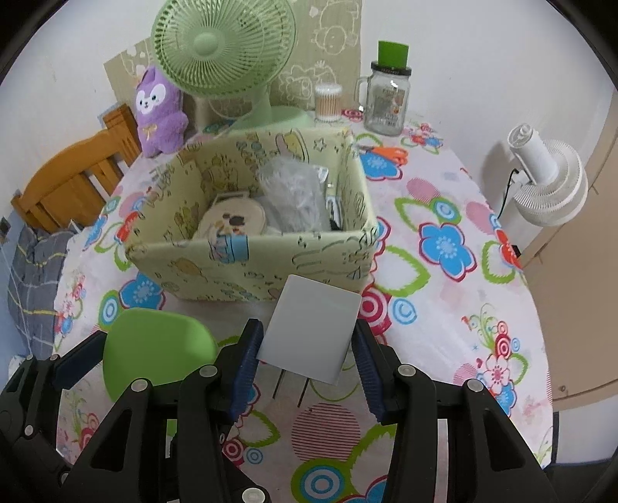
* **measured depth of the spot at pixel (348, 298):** 11.3 cm
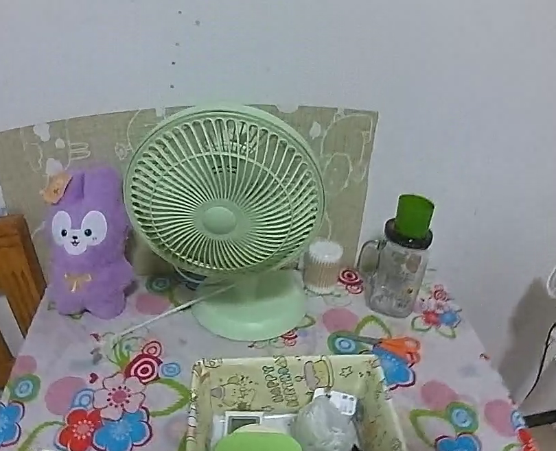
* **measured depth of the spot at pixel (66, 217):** 56.5 cm
